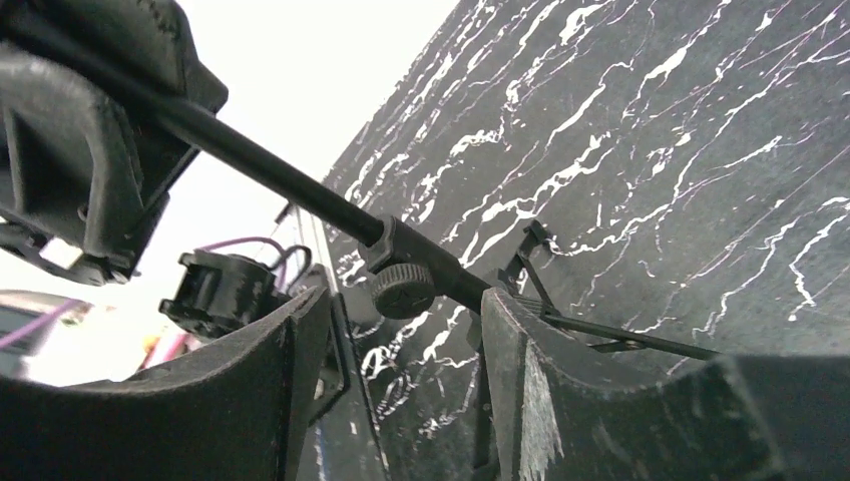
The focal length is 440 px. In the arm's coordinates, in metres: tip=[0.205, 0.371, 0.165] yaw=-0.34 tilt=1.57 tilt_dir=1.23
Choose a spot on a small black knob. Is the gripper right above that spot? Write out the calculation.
Small black knob: at (402, 285)
Going straight down, the gripper lands at: (402, 296)
Offset right in the picture ≈ 0.007 m
Offset up in the picture ≈ -0.003 m
Picture right, in the arm's axes = (cos(yaw), sin(yaw)) = (cos(-0.34), sin(-0.34)) = (0.943, -0.333)
Picture up, in the arm's axes = (-sin(yaw), cos(yaw)) = (0.333, 0.943)
Move = offset right × picture right + offset up × picture up = 0.007 × (0.943, -0.333) + (-0.003) × (0.333, 0.943) = (0.006, -0.005) m
New position = tip + move = (0.205, 0.371) + (0.006, -0.005) = (0.211, 0.366) m
Distance to move = √(0.006² + (-0.005)²) = 0.008 m
Lined up (within 0.02 m)? 0.008 < 0.02, so yes
